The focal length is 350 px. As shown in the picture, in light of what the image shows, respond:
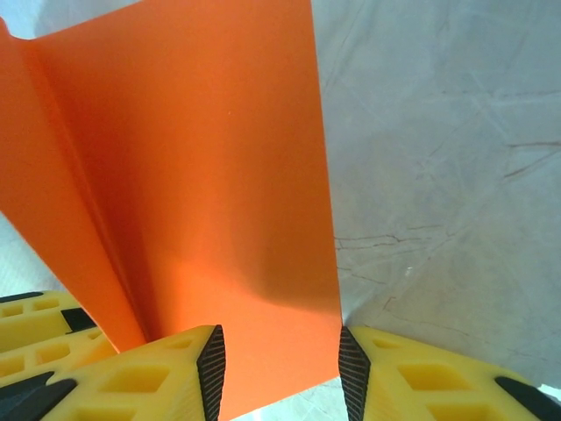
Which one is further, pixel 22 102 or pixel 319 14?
pixel 22 102

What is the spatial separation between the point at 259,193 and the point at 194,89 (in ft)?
0.096

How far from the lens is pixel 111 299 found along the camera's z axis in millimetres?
122

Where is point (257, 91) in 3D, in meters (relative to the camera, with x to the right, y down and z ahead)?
(-0.004, -0.026, 0.074)

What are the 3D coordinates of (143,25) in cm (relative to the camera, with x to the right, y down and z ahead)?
(-3.2, -4.5, 8.2)

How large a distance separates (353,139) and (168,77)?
4.9 centimetres

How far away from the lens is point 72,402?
56 mm

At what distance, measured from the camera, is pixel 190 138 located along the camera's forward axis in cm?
8.9

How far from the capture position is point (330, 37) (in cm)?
6.2

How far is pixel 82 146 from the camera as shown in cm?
11.0

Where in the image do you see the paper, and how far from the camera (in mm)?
(194, 176), 94 mm

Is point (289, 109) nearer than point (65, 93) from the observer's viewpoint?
Yes

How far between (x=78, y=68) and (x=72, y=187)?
0.036 metres

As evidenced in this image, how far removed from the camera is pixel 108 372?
65 millimetres

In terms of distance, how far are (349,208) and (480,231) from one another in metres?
0.025

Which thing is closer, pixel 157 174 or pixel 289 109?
pixel 289 109

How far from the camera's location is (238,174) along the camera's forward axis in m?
0.086

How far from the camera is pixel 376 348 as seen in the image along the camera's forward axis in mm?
73
